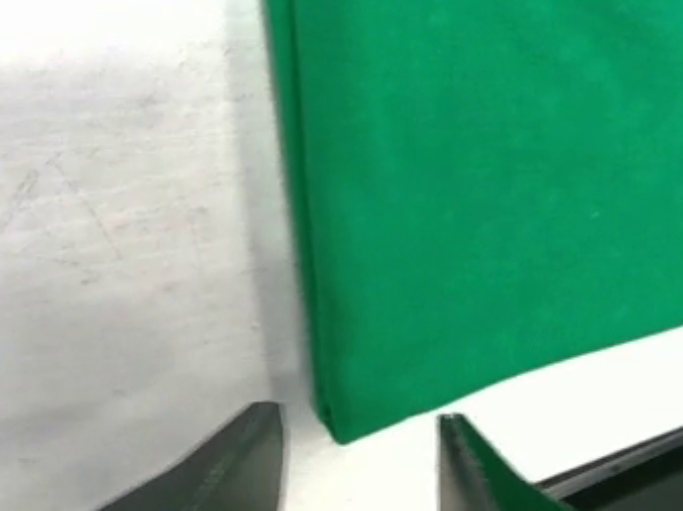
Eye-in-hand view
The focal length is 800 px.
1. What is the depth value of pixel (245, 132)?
16.7 centimeters.
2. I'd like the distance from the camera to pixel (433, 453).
21.2 centimeters.
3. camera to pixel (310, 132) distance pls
16.2 centimeters.
